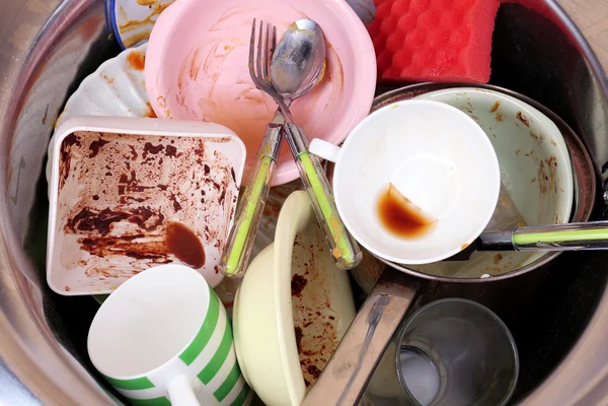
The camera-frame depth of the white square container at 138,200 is 64.2 centimetres.
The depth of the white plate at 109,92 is 67.4 centimetres.
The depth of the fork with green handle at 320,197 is 60.1 centimetres.
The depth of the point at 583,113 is 63.7 centimetres.
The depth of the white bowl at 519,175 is 66.4 centimetres.
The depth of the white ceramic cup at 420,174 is 63.8 centimetres.
